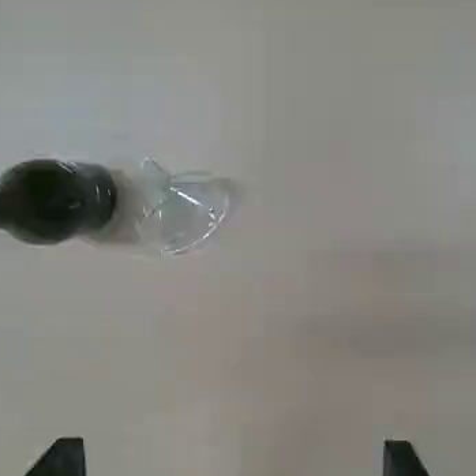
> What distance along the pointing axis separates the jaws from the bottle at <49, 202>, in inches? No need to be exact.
13 inches.
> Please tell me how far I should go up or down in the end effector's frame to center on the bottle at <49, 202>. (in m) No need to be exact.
Up by 0.08 metres.
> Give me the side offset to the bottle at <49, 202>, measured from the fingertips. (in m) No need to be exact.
Left by 0.20 metres.
